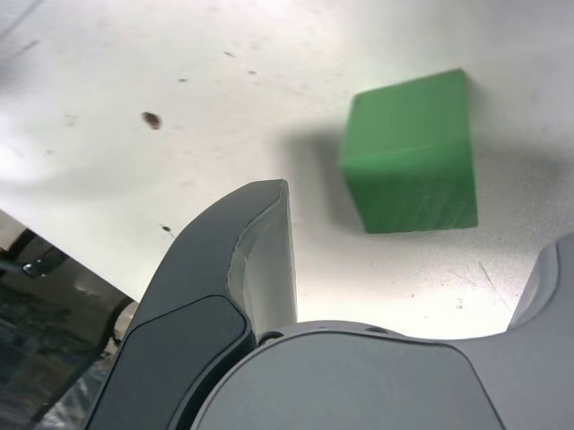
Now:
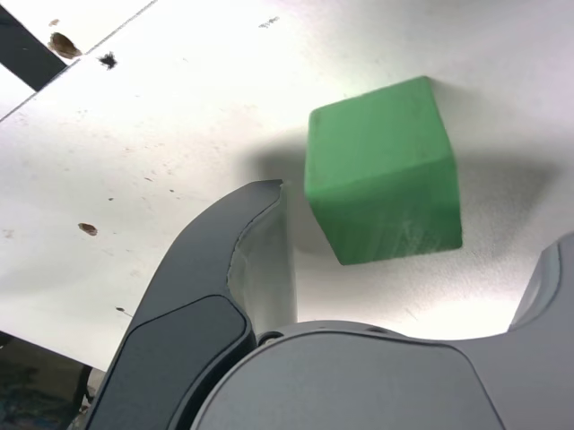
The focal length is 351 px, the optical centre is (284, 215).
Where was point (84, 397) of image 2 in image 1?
[110, 339]
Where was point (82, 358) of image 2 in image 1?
[123, 287]
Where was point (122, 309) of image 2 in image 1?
[168, 229]
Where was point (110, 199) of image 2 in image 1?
[182, 80]
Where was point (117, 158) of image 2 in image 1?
[200, 21]
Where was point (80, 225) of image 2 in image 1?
[143, 114]
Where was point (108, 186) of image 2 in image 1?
[183, 62]
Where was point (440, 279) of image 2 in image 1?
[534, 226]
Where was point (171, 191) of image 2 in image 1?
[251, 73]
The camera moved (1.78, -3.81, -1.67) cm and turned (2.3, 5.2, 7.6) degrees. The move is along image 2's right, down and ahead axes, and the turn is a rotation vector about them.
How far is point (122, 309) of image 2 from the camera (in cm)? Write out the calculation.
Match in image 1: (168, 229)
Lens distortion: small
Without the rotation = (168, 229) rotated by (-2.3, -5.2, -7.6) degrees = (135, 262)
Shift in y = 262 - 309 = -47 px
Pixels from centre = 262 - 215 = 47 px
Depth = (focal length * move down - pixels from centre * move ahead) / shift = (351 * (-3.81) - 47 * (-1.67)) / (-47) = (-1337.31 - (-78.49)) / (-47) = -1258.82 / (-47) = 26.8 cm
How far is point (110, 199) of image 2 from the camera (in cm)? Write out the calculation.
Match in image 1: (182, 80)
Lens distortion: small
Without the rotation = (182, 80) rotated by (-2.3, -5.2, -7.6) degrees = (132, 109)
Shift in y = 109 - 199 = -90 px
Pixels from centre = 109 - 215 = -106 px
Depth = (focal length * move down - pixels from centre * move ahead) / shift = (351 * (-3.81) - (-106) * (-1.67)) / (-90) = (-1337.31 - 177.02) / (-90) = -1514.33 / (-90) = 16.8 cm
